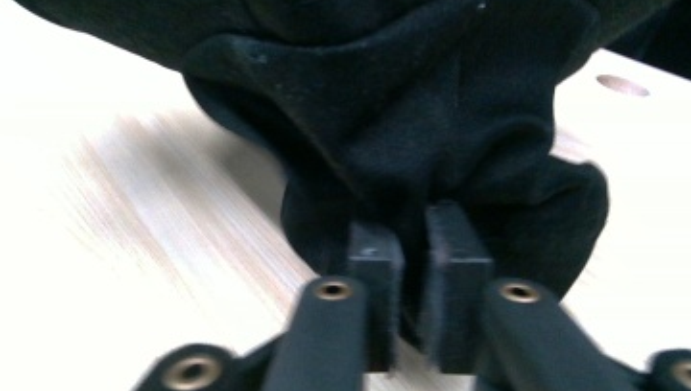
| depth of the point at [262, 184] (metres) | 0.225 |
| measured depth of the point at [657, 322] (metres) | 0.179 |
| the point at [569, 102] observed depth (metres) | 0.341 |
